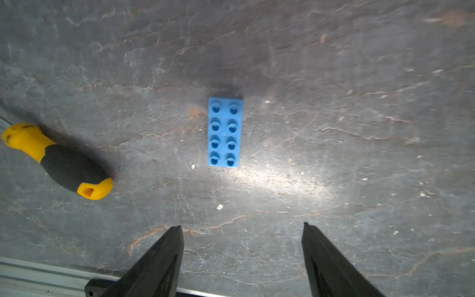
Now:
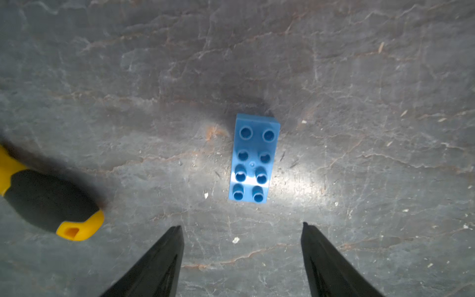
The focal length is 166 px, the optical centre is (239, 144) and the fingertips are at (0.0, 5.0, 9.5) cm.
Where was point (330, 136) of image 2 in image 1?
[290, 113]
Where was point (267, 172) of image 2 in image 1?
[236, 140]
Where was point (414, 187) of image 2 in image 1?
[369, 157]
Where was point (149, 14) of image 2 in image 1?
[143, 23]
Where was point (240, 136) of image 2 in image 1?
[211, 112]
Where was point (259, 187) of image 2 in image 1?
[231, 154]
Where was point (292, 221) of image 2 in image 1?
[266, 190]
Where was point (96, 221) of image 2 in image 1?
[107, 185]
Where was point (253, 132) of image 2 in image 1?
[221, 108]
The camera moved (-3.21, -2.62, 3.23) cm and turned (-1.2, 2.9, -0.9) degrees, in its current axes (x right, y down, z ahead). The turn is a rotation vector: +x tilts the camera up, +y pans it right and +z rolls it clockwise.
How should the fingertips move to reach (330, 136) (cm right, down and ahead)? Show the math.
In image 1: (290, 113)
Lens distortion: small
Without the rotation = (290, 113) rotated by (1.2, -2.9, 0.9) degrees = (282, 111)
Disparity in x = 282 - 330 = -48 px
Pixels from centre = 282 - 239 = 43 px
Depth = (focal length * move right - pixels from centre * move ahead) / disparity = (166 * (-3.21) - 43 * 3.23) / (-48) = (-532.86 - 138.89) / (-48) = -671.75 / (-48) = 14.0 cm
Right of the camera = (x - centre x) * depth / focal length = (330 - 239) * 14.0 / 166 = 7.7 cm
Down from the camera = (y - centre y) * depth / focal length = (136 - 144) * 14.0 / 166 = -0.7 cm
From the fingertips = (right, down, depth) - fingertips = (7.7, -0.7, 14.0) - (0.0, 5.0, 9.5) = (7.7, -5.7, 4.5) cm
Would closing now pinch that exact spot? no
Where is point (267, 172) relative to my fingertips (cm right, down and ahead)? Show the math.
In image 1: (236, 140)
Lens distortion: small
Without the rotation = (236, 140) rotated by (1.2, -2.9, 0.9) degrees = (228, 136)
Disparity in x = 228 - 267 = -39 px
Pixels from centre = 228 - 239 = -11 px
Depth = (focal length * move right - pixels from centre * move ahead) / disparity = (166 * (-3.21) - (-11) * 3.23) / (-39) = (-532.86 - (-35.53)) / (-39) = -497.33 / (-39) = 12.8 cm
Right of the camera ~ 2.2 cm
Down from the camera ~ 2.0 cm
From the fingertips = (right, down, depth) - fingertips = (2.2, 2.0, 12.8) - (0.0, 5.0, 9.5) = (2.2, -3.0, 3.3) cm
Would closing now pinch that exact spot? no
